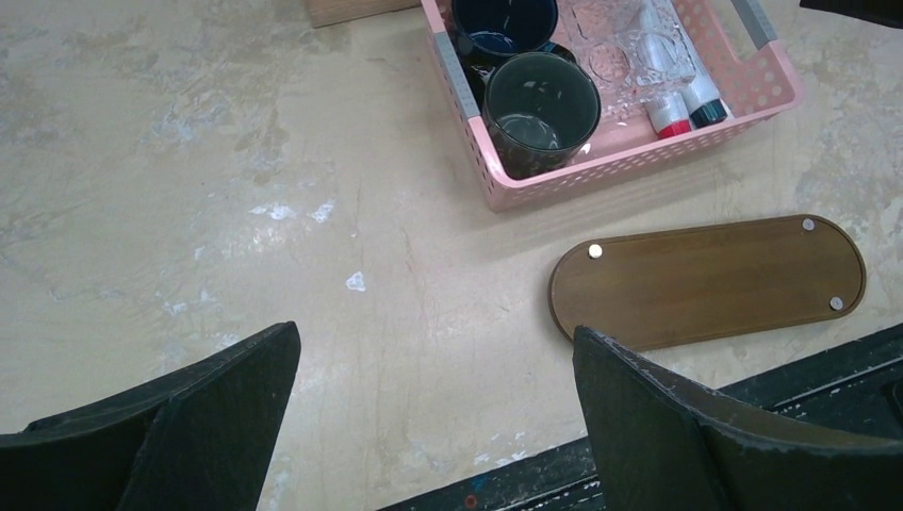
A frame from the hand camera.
Depth-wise, along the approach, the pink basket at <760, 85> lies in front of the fingers by 13 inches.
Along the tool axis, the wooden board at <685, 286> sits beyond the tool tip by 7 inches.
The side offset from the fingertips to the wooden board at <685, 286> works out to 8 inches to the right.
To be in line with the pink basket at <760, 85>, the fingertips should slide 11 inches to the right.
